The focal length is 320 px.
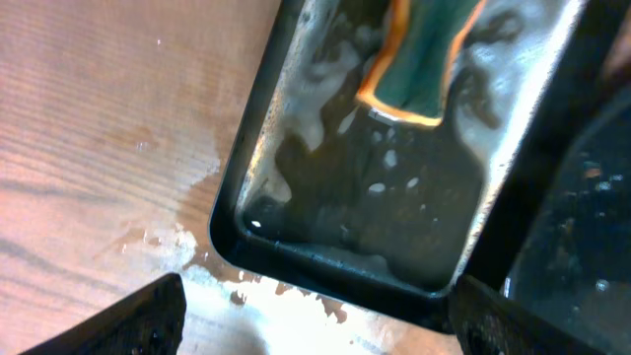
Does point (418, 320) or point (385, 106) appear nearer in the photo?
point (385, 106)

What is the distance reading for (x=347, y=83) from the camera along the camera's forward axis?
0.701 ft

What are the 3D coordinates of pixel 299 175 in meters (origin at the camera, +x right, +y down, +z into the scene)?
(-0.013, -0.002, 0.223)

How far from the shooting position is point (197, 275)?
0.771 feet

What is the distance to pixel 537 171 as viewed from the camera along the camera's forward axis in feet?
0.681

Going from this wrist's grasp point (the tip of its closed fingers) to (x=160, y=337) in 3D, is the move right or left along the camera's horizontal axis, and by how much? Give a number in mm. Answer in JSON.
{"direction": "left", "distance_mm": 40}

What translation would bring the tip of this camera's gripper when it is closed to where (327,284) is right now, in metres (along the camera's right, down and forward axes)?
(0.008, 0.042, 0.132)

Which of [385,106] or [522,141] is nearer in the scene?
[385,106]

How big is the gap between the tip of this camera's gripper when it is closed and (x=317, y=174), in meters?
0.133

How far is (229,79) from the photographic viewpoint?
215 mm

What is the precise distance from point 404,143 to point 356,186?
0.045m

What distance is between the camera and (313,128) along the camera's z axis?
8.56 inches

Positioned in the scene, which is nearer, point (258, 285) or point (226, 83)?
point (226, 83)

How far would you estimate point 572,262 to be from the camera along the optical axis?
0.239 metres

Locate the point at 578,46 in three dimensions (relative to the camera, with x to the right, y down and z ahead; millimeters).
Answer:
(167, -84, 203)

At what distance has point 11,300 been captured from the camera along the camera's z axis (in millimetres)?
233

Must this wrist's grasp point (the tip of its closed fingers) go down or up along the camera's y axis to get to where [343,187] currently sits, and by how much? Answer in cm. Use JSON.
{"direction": "up", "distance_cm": 2.7}

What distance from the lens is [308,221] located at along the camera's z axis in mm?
228

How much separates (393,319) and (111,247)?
0.209 m

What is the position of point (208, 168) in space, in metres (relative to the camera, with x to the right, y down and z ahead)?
(-0.077, -0.007, 0.224)

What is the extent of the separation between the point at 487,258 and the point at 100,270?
0.278 metres

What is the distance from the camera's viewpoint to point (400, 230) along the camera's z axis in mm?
231

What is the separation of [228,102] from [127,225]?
0.376ft

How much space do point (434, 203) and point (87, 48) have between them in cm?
25.7
